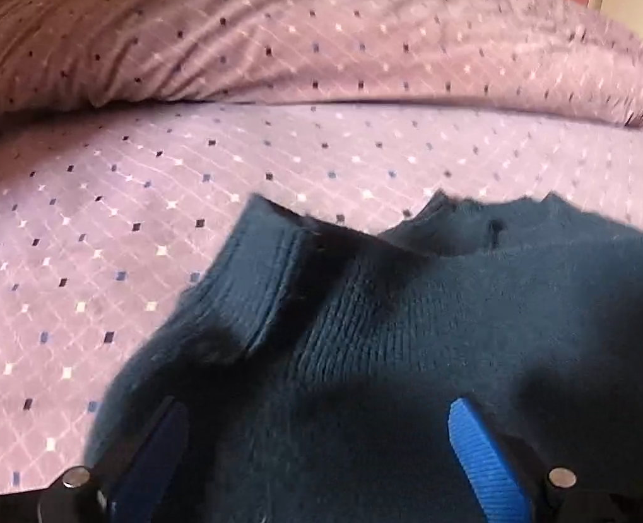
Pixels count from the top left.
bed position in the image	column 64, row 256
est. distance the surface at column 155, row 69 to the surface at column 136, row 143 (inches)	4
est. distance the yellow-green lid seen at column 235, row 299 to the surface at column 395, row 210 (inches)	not in frame
